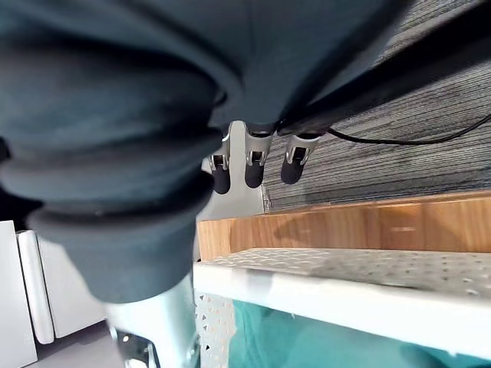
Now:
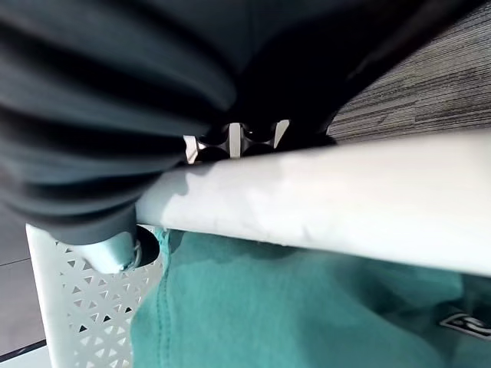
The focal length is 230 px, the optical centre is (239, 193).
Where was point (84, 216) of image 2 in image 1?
on the gripper
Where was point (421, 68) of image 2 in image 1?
hidden
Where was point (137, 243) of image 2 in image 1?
on the gripper
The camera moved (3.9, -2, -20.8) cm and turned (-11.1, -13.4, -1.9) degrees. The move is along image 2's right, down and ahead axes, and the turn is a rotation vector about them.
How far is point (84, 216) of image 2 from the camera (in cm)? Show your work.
Same point in image 1: it moves with the camera, so can't triangulate
Depth ~ 6.7 cm
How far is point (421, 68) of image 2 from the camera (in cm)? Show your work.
Same point in image 1: hidden, so can't triangulate
Depth ~ 50.1 cm
